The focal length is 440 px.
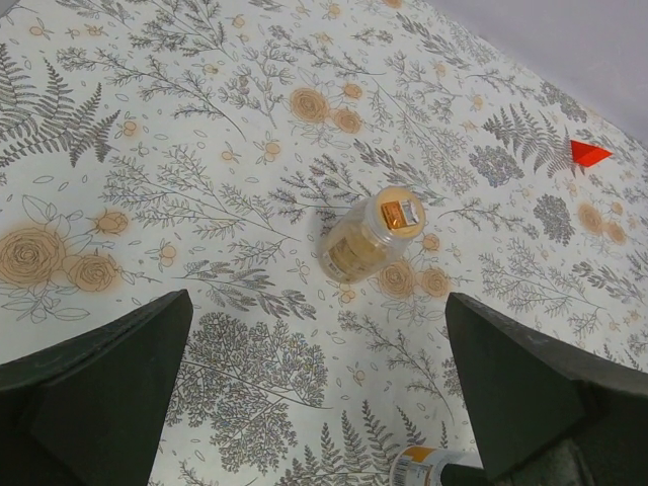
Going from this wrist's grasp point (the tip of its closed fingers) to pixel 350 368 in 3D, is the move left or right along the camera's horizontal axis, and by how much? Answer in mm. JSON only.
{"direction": "right", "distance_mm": 24}

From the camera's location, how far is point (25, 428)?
0.067 metres

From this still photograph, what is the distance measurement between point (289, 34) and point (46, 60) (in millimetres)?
220

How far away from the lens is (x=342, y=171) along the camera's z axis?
40.6 cm

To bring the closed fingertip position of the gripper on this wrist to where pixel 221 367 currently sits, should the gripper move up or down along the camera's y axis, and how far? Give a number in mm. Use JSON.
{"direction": "down", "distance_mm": 68}

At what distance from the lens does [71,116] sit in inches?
13.02

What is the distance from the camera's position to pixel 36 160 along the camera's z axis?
0.311m

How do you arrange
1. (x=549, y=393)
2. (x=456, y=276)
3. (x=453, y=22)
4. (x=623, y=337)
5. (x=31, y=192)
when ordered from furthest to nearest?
(x=453, y=22)
(x=623, y=337)
(x=456, y=276)
(x=31, y=192)
(x=549, y=393)

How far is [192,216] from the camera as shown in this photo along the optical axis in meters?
0.339

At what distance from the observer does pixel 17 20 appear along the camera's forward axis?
13.48 inches

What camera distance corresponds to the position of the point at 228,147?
0.371 meters

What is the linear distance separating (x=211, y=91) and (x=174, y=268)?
6.53 inches

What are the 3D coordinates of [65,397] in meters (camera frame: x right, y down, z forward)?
(-0.046, 0.028, 0.077)

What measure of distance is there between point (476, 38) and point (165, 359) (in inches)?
22.66

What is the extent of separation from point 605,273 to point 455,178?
213mm

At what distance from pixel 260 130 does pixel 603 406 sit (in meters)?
0.360

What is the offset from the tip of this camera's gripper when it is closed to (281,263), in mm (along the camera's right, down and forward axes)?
(-31, -4, 203)

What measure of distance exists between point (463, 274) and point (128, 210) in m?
0.299

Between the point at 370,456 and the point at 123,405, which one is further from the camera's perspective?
the point at 370,456

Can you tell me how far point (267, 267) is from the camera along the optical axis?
13.64 inches

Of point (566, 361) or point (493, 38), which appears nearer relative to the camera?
point (566, 361)

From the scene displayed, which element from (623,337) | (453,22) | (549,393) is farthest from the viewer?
(453,22)

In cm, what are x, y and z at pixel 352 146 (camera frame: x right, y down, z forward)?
(2.8, -9.3, 42.1)

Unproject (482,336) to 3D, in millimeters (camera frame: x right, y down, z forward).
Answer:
(43, 25, 117)

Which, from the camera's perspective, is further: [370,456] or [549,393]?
[370,456]

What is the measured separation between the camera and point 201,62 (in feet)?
1.284

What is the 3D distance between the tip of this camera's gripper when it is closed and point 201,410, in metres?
0.190
